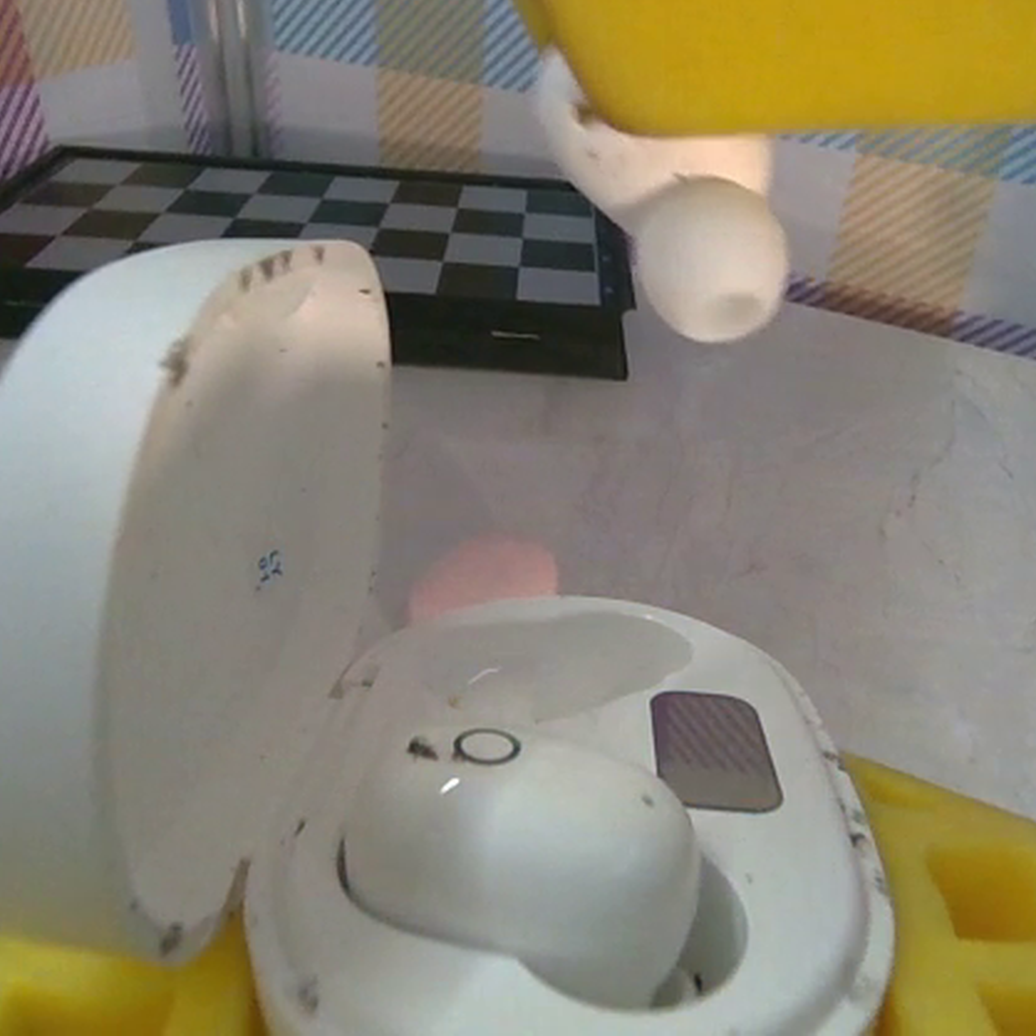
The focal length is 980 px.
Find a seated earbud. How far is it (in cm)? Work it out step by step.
Location: (531, 848)
Edges: (363, 785), (692, 916)
Span in the image = √((692 - 363)² + (916 - 785)²) = 354 px
Real span ≈ 2.0 cm
Distance from the camera = focal length · real span / span in the image = 980 · 2.0 / 354 = 5.5 cm
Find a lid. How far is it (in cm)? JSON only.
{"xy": [140, 434], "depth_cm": 4.0}
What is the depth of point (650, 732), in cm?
7.1
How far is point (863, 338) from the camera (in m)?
0.56
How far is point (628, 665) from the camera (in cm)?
8.4
